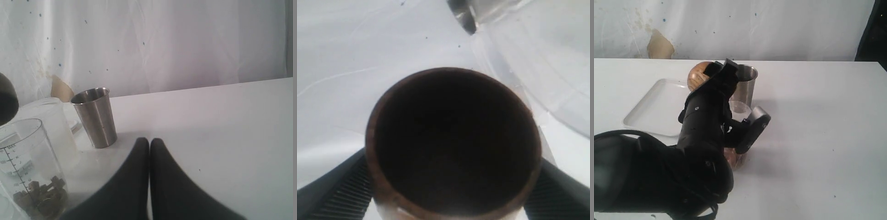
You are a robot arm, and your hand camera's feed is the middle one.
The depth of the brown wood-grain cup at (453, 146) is 0.14 m.
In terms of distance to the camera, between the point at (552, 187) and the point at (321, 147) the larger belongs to the point at (321, 147).
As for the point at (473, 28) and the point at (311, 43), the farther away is the point at (311, 43).
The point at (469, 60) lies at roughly 0.60 m from the camera.
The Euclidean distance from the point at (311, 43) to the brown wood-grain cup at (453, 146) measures 0.52 m.
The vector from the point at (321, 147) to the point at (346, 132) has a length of 0.07 m.
